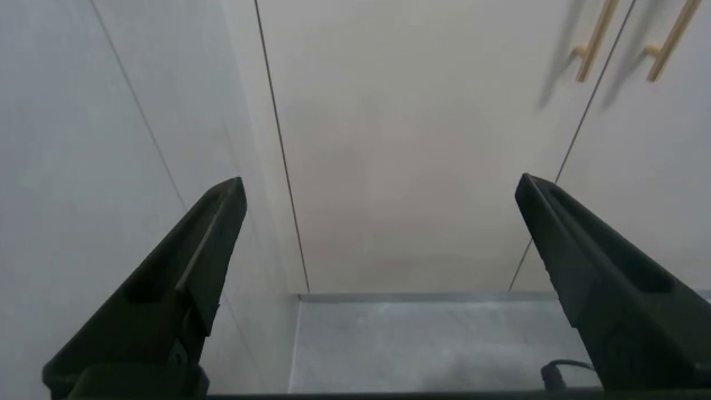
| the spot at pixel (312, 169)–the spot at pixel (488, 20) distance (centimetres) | 27.7 |
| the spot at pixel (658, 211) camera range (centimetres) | 57.1 |
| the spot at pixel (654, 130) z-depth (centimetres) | 47.4 |
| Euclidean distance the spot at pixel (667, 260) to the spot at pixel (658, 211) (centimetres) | 15.6 |
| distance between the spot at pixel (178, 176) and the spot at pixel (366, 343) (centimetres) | 58.0 |
